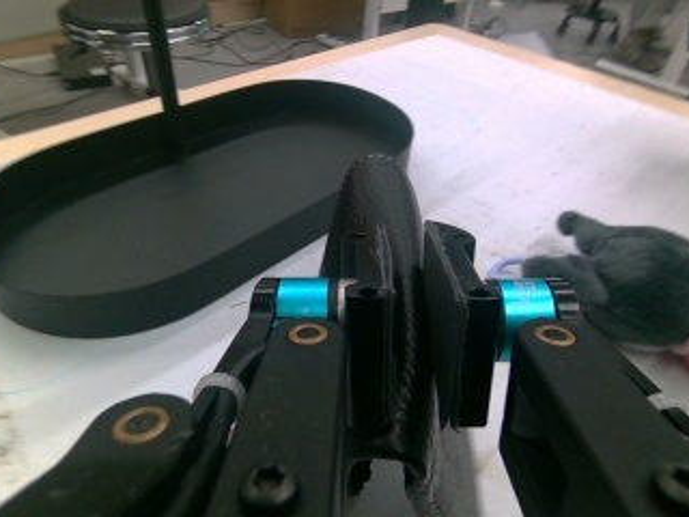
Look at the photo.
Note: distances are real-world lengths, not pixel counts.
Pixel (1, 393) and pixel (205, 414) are 19.9 centimeters apart.
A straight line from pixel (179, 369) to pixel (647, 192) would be 35.9 centimeters long.
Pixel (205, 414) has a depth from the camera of 6.3 centimeters.
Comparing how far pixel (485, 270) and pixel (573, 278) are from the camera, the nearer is pixel (573, 278).
